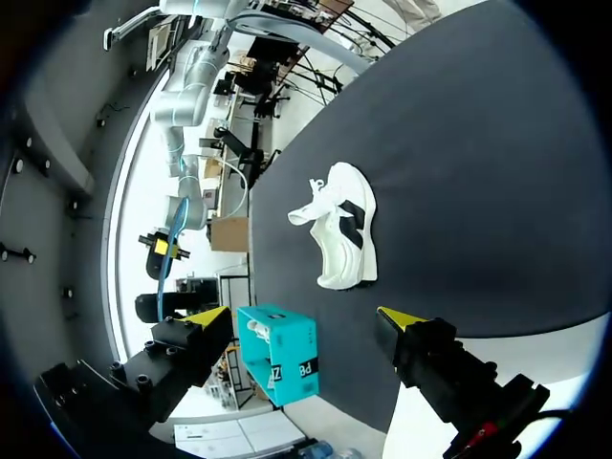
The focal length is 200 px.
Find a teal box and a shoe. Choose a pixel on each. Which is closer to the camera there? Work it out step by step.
Teal box: pixel (283, 363), depth ≈ 49.6 cm
Shoe: pixel (340, 209), depth ≈ 40.4 cm
Comparison: 40.4 < 49.6
Closer: shoe
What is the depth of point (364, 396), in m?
0.38
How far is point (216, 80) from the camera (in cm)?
337.6
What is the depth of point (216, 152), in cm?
323.5
